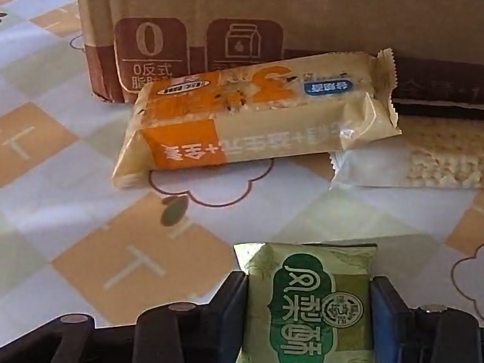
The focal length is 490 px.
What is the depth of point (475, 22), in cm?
22.0
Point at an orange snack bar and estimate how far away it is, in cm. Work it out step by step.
Position in the image: (316, 103)
Edge pixels: (125, 137), (392, 91)
Size in the image = sqrt((392 - 125)^2 + (137 - 91)^2) = 271 px
Physical size: about 11.0 cm
Depth = focal length * physical size / size in the image = 490 * 11.0 / 271 = 19.9 cm
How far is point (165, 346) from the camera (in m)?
0.084
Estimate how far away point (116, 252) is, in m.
0.178
